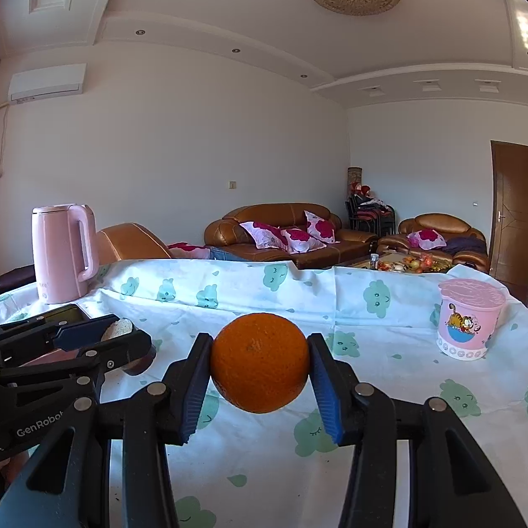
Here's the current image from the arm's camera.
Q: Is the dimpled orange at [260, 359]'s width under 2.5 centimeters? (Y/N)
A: N
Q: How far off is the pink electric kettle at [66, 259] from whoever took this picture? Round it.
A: around 45 centimeters
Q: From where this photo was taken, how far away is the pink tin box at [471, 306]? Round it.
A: around 22 centimeters
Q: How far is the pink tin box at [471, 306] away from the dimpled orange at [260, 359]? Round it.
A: around 28 centimeters
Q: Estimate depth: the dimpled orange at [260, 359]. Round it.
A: around 10 centimeters
